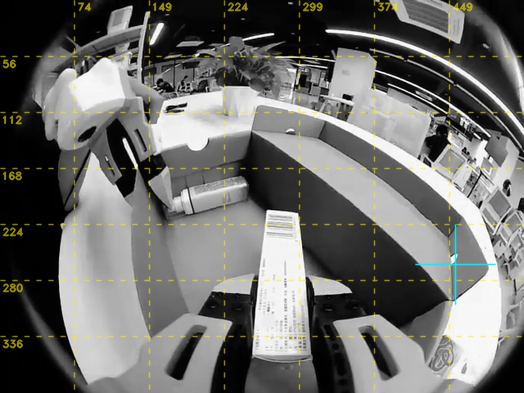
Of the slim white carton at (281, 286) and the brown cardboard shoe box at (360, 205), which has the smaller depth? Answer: The slim white carton
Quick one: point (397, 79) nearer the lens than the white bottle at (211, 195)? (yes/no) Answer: No
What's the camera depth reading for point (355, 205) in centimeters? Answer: 13.2 centimeters
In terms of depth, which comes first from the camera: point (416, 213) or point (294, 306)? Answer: Point (294, 306)
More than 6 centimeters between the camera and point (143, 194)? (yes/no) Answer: Yes
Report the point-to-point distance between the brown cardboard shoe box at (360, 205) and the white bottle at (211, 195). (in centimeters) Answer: 17.3 centimeters
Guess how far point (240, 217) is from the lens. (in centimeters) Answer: 22.1 centimeters
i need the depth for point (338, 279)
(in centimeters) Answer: 16.3 centimeters
